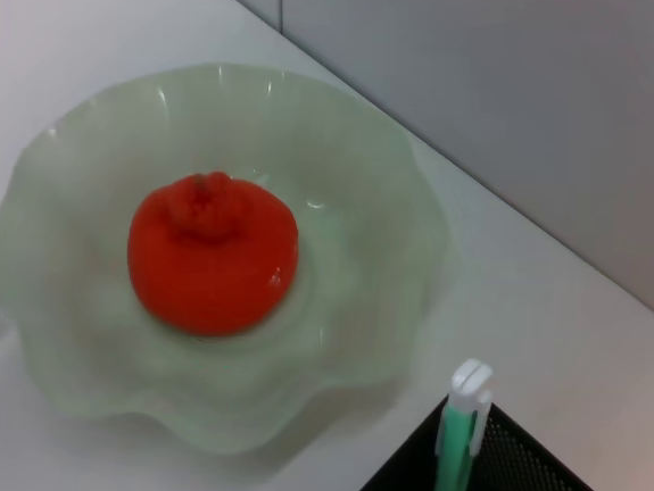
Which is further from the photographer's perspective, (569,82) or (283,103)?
(283,103)

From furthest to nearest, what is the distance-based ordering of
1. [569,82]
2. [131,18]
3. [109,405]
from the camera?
[131,18]
[569,82]
[109,405]

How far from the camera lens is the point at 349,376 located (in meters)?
0.307

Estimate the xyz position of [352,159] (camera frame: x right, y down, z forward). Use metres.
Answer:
(0.014, -0.048, 0.382)

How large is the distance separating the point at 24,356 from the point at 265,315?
0.365 ft

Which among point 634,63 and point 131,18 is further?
point 131,18

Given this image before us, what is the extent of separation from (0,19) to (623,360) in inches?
18.05

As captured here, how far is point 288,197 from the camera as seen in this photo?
402 mm

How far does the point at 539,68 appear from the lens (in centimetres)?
34.7

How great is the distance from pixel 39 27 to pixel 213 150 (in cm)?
18.7

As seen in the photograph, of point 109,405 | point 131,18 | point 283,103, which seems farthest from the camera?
point 131,18

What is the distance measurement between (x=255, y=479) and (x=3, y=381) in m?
0.132

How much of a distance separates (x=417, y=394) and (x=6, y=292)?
0.647 ft

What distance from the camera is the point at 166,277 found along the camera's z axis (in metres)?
0.326

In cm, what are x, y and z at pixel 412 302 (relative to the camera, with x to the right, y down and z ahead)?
(4.0, 2.7, 32.4)

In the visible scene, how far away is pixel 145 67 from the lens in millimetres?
470

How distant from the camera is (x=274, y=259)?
33.5 cm

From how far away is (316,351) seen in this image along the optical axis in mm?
350

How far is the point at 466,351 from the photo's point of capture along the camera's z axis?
1.181 feet

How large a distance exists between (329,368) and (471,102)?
0.175 m

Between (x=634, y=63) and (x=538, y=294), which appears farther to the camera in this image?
(x=538, y=294)

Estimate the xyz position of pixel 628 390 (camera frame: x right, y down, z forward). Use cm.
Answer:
(15.4, 7.4, 35.2)

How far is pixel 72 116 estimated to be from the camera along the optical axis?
36.0 cm
